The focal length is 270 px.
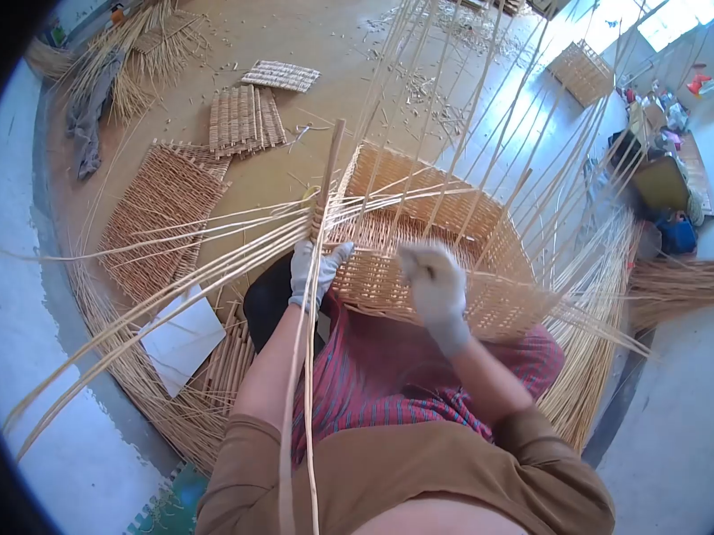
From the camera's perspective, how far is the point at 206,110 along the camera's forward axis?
3.151 feet

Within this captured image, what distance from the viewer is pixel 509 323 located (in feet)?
1.979

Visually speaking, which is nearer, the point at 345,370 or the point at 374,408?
the point at 374,408

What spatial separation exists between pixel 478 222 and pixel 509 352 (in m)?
0.555

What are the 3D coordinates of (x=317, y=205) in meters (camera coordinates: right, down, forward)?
(-0.068, -0.105, 0.455)

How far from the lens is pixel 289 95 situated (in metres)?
1.029

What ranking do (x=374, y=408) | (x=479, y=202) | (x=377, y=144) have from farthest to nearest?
(x=479, y=202)
(x=377, y=144)
(x=374, y=408)

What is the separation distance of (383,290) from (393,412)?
24.7 cm

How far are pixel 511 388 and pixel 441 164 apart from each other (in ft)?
2.950

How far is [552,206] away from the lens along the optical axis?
1125 millimetres

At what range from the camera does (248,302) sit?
480 mm

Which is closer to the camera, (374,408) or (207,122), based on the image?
(374,408)

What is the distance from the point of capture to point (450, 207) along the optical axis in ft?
3.068

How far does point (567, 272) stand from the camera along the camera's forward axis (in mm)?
1041

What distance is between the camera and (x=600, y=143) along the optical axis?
1405mm

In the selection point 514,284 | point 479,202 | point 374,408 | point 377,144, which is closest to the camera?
point 374,408

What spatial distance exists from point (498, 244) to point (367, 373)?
2.119ft

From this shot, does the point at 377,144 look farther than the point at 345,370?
Yes

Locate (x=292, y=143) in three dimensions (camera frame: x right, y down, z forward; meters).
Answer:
(-0.268, -0.490, 0.992)

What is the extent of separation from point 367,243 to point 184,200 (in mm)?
713

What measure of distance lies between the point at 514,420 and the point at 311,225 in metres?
0.457

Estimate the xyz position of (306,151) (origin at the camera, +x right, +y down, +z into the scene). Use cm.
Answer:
(-20.7, -45.3, 99.9)

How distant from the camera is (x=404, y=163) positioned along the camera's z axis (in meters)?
0.834
